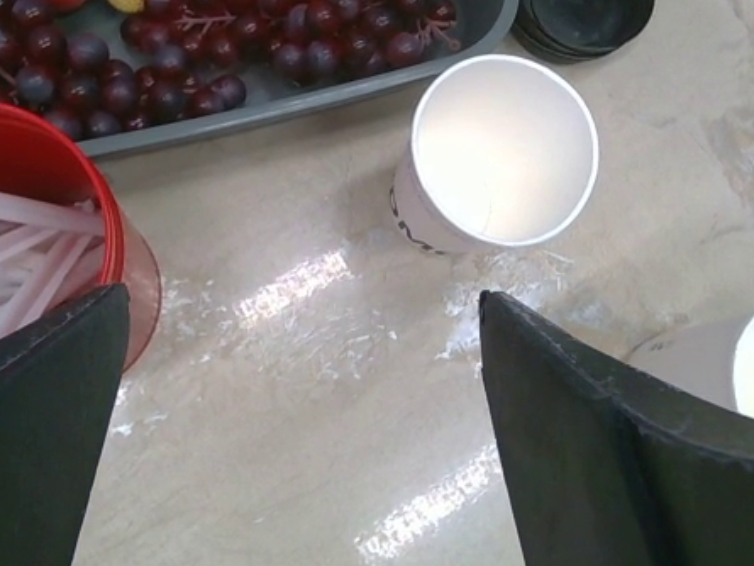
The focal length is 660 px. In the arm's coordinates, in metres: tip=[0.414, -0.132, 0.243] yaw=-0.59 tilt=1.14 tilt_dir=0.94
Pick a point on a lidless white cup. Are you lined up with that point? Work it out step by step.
Lidless white cup: at (498, 172)
Spot straight below the gripper: (277, 357)
Gap right in the picture: about 0.124 m
Gap up in the picture: about 0.104 m
Picture right, in the arm's axes = (cos(yaw), sin(yaw)) = (cos(-0.59), sin(-0.59)) = (0.831, -0.556)
Picture up, in the arm's axes = (-sin(yaw), cos(yaw)) = (0.556, 0.831)
Move = gap right * picture right + gap up * picture up = 0.124 * (0.831, -0.556) + 0.104 * (0.556, 0.831) = (0.161, 0.017) m
Goal = tip + move = (0.414, -0.132) + (0.161, 0.017) = (0.575, -0.115) m
Distance to move = sqrt(0.161^2 + 0.017^2) = 0.162 m
Lined up (within 0.02 m)? 0.162 >= 0.02, so no
